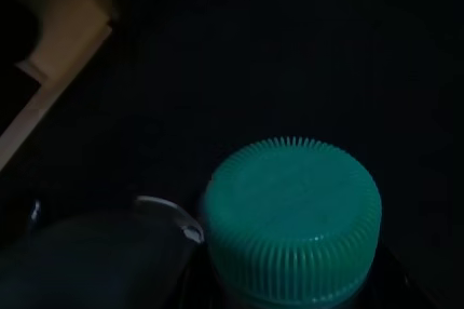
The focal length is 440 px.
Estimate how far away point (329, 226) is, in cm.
6.7
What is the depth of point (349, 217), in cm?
6.8
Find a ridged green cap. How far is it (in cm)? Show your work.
Position in the image: (292, 204)
Opposite edges: (207, 226), (379, 226)
Span in the image = 379 − 207 = 172 px
Actual span ≈ 2.8 cm
Distance from the camera = focal length × actual span / span in the image = 440 × 2.8 / 172 = 7.2 cm
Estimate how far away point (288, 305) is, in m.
0.07
